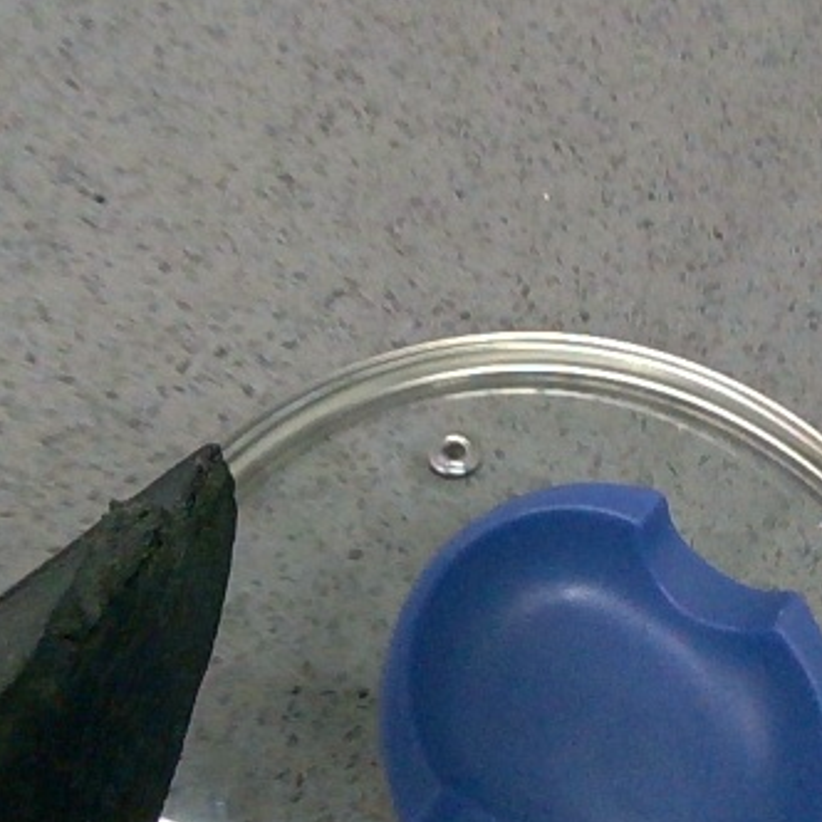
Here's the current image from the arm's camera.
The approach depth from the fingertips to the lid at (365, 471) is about 2.7 in.
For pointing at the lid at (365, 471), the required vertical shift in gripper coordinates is down.
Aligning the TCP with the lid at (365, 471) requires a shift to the left.
